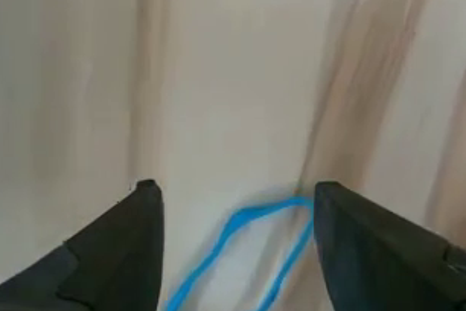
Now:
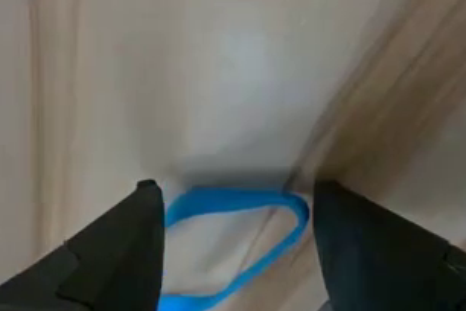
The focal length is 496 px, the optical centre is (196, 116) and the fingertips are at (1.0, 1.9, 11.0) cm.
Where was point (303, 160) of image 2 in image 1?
[305, 168]
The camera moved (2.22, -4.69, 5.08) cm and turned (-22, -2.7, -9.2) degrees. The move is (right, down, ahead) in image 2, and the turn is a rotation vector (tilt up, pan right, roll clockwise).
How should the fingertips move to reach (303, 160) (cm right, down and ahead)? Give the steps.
Same point in image 1: (305, 168)
Lens distortion: small
Corrected for the turn = (305, 168) rotated by (22, 2.7, 9.2) degrees = (339, -6)
Disparity in y = -6 - 160 = -166 px
Pixels from centre = -6 - 116 = -122 px
Depth = (focal length × move down - pixels from centre × move ahead) / disparity = (496 × (-4.69) - (-122) × 5.08) / (-166) = (-2326.24 - (-619.76)) / (-166) = -1706.48 / (-166) = 10.3 cm
Right of the camera = (x - centre x) × depth / focal length = (303 - 196) × 10.3 / 496 = 2.2 cm
Down from the camera = (y - centre y) × depth / focal length = (160 - 116) × 10.3 / 496 = 0.9 cm
Offset = (right, down, depth) - fingertips = (2.2, 0.9, 10.3) - (1.0, 1.9, 11.0) = (1.2, -1.0, -0.7) cm
Between the fingers? maybe
